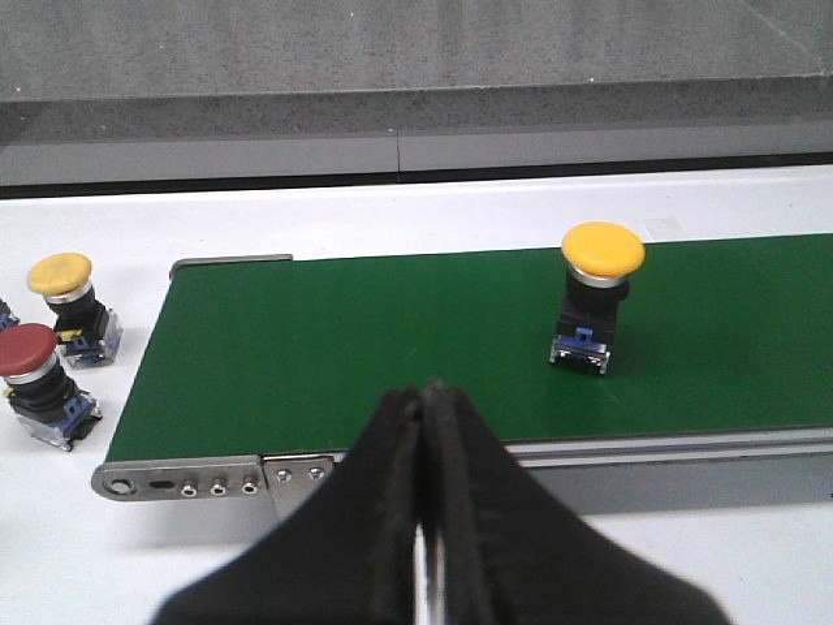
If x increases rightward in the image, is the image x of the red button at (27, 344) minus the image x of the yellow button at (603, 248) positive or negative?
Negative.
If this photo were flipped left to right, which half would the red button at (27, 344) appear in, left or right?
Right.
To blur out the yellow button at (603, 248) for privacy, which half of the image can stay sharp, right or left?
Left.
